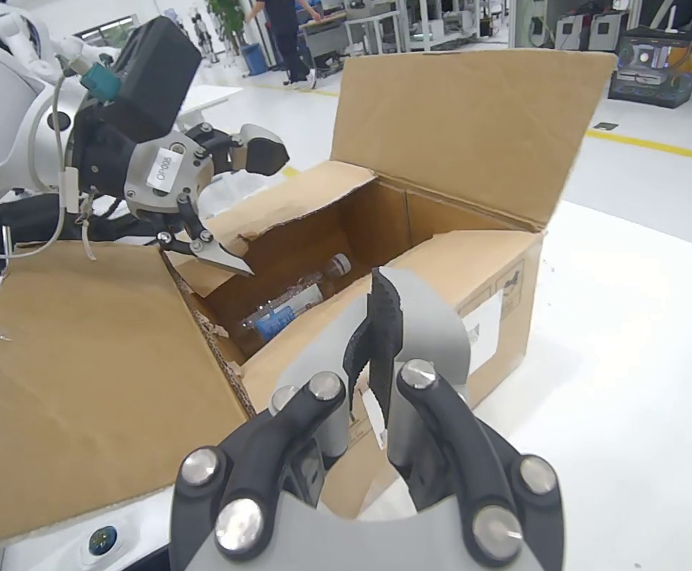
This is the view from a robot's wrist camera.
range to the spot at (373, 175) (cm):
39
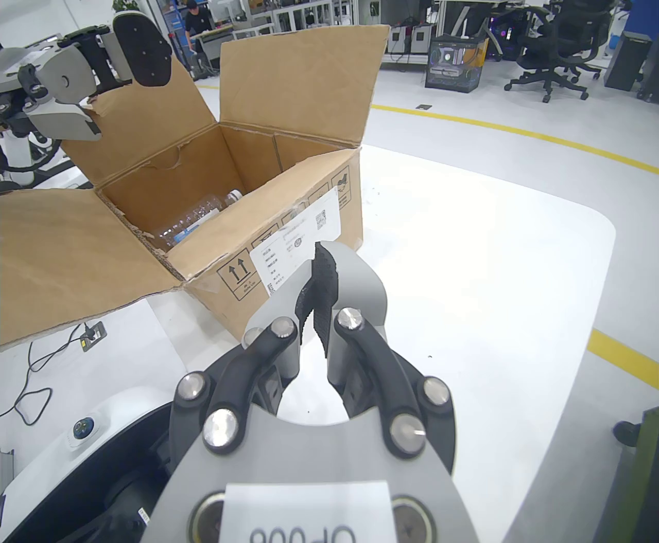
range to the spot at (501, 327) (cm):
28
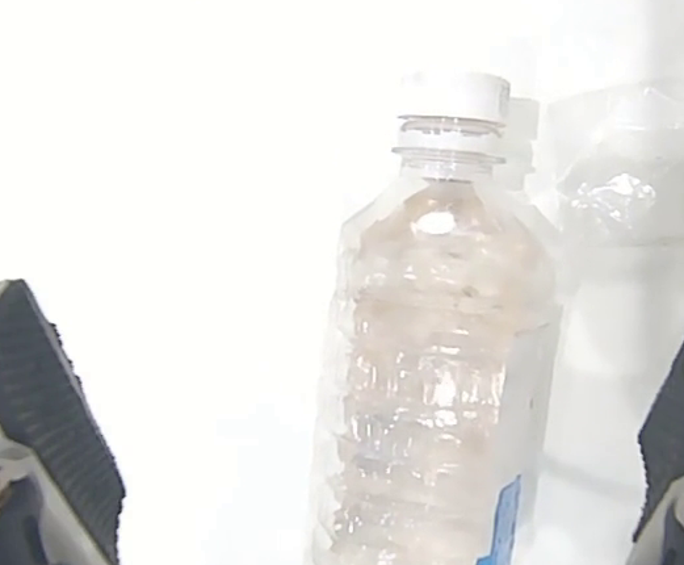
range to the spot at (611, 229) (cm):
19
